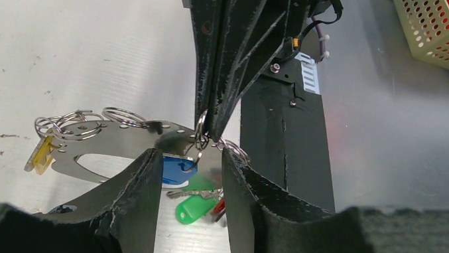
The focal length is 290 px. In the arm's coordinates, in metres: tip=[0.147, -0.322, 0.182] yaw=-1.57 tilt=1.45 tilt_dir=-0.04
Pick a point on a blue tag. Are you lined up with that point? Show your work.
Blue tag: at (177, 165)
Going straight down, the gripper lands at: (186, 162)
Error right in the image ~ -0.004 m
Error up in the image ~ -0.001 m
Image right, in the arm's axes = (cos(yaw), sin(yaw)) = (cos(-1.57), sin(-1.57)) = (0.001, -1.000)
Image up, in the arm's axes = (-sin(yaw), cos(yaw)) = (1.000, 0.001)
Move = error right * image right + error up * image up = -0.004 * (0.001, -1.000) + (-0.001) * (1.000, 0.001) = (-0.001, 0.004) m
Goal = tip + move = (0.147, -0.322) + (-0.001, 0.004) = (0.146, -0.318) m
Distance to move = sqrt((-0.001)**2 + 0.004**2) = 0.004 m
Lined up (within 0.02 m)? 0.004 < 0.02, so yes
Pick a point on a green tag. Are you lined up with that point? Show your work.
Green tag: at (197, 206)
Going straight down, the gripper lands at: (186, 162)
Error right in the image ~ 0.053 m
Error up in the image ~ 0.016 m (as if seen from straight overhead; perspective puts the point's pixel below the landing spot)
Image right, in the arm's axes = (cos(yaw), sin(yaw)) = (cos(-1.57), sin(-1.57)) = (0.001, -1.000)
Image up, in the arm's axes = (-sin(yaw), cos(yaw)) = (1.000, 0.001)
Move = error right * image right + error up * image up = 0.053 * (0.001, -1.000) + 0.016 * (1.000, 0.001) = (0.016, -0.053) m
Goal = tip + move = (0.147, -0.322) + (0.016, -0.053) = (0.163, -0.375) m
Distance to move = sqrt(0.016**2 + (-0.053)**2) = 0.055 m
Lined up (within 0.02 m)? 0.055 >= 0.02, so no
